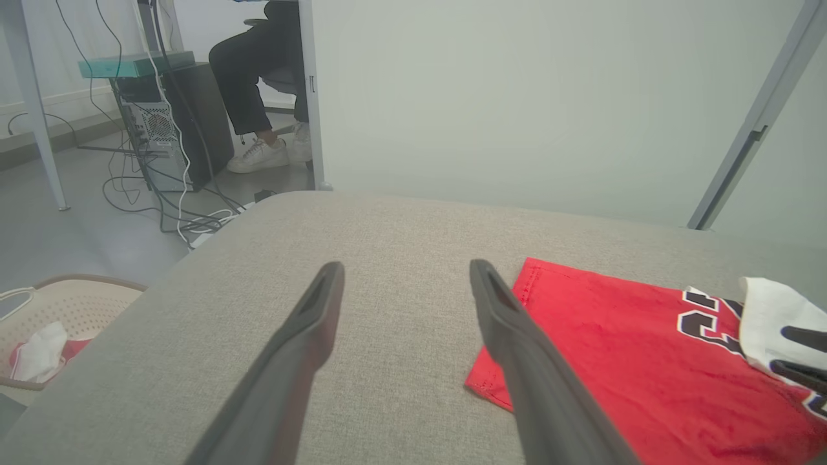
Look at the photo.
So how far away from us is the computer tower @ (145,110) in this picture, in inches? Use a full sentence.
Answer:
The estimated depth of the computer tower @ (145,110) from the camera is 44.6 in.
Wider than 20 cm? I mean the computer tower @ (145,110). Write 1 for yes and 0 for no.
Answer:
1
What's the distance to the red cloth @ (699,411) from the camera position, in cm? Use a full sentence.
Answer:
The camera sees the red cloth @ (699,411) at a depth of 20.9 cm.
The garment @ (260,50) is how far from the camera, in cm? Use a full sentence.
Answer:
The garment @ (260,50) lies at roughly 135.5 cm from the camera.
